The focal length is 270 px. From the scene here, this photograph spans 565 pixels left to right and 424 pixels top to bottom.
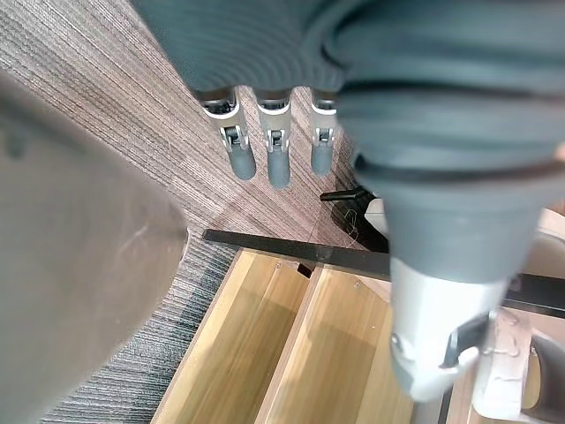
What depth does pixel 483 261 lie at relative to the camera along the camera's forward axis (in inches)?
2.06

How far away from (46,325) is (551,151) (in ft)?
0.621

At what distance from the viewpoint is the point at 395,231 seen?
0.060 meters

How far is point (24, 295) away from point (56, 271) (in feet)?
0.061

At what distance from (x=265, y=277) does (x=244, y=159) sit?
349 millimetres

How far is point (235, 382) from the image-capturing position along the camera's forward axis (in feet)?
1.446

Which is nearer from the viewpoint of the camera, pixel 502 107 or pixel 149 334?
pixel 502 107

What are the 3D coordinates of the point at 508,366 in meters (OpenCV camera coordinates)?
(0.141, 0.095, 0.172)

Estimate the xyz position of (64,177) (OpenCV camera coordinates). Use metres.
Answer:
(-0.125, -0.023, 0.147)

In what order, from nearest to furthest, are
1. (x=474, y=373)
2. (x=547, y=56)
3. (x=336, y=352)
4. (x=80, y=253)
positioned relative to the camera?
(x=547, y=56) < (x=80, y=253) < (x=474, y=373) < (x=336, y=352)

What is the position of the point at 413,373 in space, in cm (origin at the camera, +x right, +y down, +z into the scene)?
(3.3, 4.2, 7.3)

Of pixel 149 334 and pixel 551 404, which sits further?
pixel 149 334

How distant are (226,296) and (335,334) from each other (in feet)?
0.652

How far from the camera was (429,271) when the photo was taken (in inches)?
2.24

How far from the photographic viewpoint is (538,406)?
20.6 cm

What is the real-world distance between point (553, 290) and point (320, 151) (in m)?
0.182

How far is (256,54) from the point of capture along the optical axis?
65mm

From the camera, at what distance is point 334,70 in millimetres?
61

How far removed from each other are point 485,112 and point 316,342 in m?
0.308

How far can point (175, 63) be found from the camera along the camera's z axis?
7.3 centimetres

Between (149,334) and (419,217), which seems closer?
(419,217)

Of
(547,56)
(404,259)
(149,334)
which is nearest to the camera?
(547,56)

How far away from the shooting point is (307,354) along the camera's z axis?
0.986 feet
